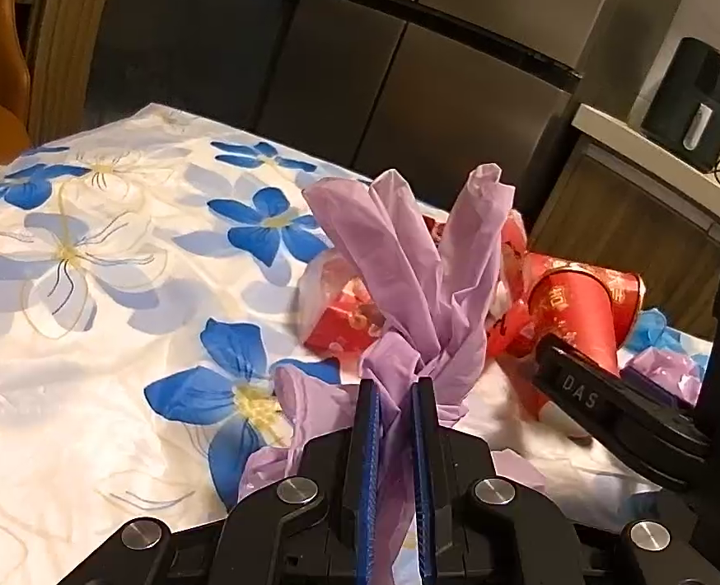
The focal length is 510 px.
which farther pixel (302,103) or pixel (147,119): pixel (302,103)
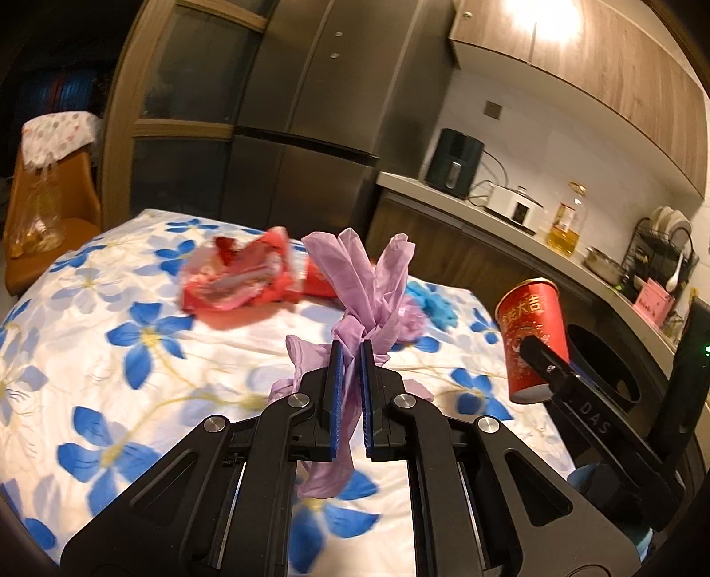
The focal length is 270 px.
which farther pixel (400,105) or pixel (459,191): pixel (459,191)
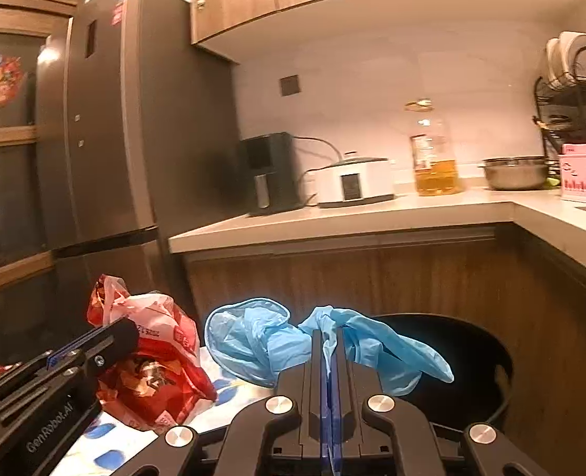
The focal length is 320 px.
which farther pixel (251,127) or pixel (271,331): pixel (251,127)
